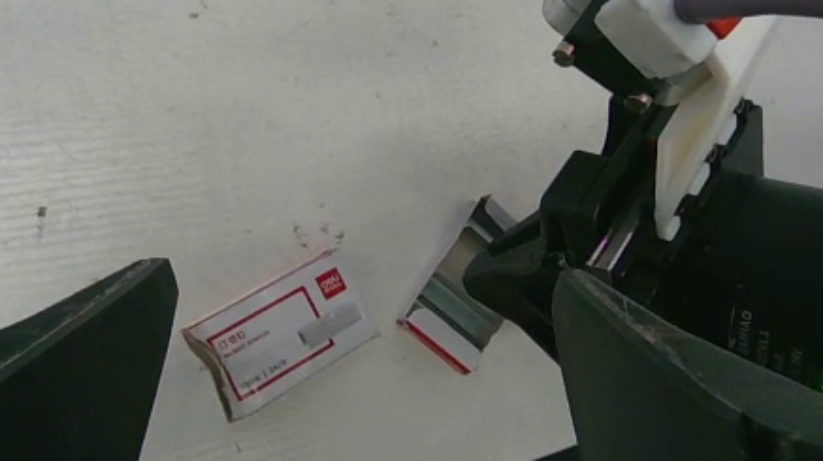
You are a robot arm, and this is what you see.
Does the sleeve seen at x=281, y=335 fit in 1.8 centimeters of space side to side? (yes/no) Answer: No.
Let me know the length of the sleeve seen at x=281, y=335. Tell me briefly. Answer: Roughly 6.3 centimeters.
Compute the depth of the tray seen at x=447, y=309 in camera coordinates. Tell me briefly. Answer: Somewhere near 31.7 centimeters.
